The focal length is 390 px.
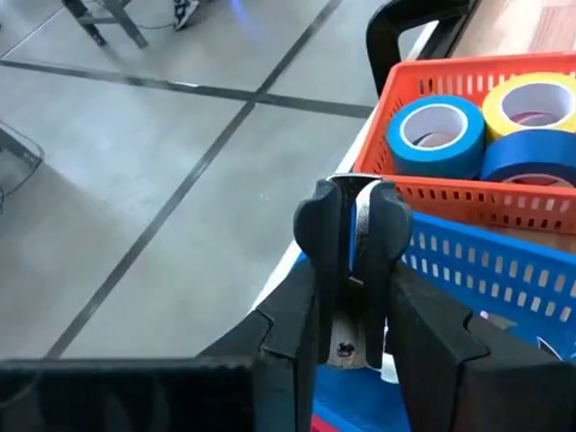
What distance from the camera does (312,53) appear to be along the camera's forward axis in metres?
2.029

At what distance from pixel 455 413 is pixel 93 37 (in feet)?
13.017

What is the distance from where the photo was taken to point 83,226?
192.9 centimetres

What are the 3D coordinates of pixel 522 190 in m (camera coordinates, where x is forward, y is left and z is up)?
(0.193, -0.123, 0.014)

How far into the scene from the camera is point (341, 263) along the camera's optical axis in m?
0.098

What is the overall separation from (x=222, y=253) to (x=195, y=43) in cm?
179.7

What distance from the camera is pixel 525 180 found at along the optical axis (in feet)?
0.662

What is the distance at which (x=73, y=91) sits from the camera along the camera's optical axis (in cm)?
293.9

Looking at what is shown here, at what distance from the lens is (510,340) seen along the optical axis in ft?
0.201

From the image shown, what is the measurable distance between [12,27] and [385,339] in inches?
195.34

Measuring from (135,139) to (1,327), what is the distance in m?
1.075

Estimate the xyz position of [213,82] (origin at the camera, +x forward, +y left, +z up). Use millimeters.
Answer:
(2252, 420, 759)

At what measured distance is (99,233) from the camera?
1.847 m

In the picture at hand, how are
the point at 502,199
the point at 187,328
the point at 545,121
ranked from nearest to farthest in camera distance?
the point at 502,199 < the point at 545,121 < the point at 187,328

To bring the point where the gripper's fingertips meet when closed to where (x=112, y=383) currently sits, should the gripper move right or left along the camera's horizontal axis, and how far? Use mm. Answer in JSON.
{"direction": "left", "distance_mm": 35}

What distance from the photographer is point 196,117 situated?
6.892ft

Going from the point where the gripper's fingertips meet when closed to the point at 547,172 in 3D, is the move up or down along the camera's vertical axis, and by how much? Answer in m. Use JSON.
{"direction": "up", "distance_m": 0.043}

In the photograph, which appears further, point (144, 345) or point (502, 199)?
point (144, 345)

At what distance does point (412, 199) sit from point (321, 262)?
0.166m

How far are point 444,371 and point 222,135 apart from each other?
1918mm

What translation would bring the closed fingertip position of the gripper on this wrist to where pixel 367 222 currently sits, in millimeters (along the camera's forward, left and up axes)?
(-11, 0, 18)

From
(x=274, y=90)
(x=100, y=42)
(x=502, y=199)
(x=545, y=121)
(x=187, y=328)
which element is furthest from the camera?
(x=100, y=42)

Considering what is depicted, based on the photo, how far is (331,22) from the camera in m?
2.164

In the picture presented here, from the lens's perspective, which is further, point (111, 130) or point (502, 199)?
point (111, 130)

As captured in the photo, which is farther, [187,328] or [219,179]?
[219,179]

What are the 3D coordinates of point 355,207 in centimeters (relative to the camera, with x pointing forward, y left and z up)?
(10.0, -1.8, 0.2)

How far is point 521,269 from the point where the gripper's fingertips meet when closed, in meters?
0.124
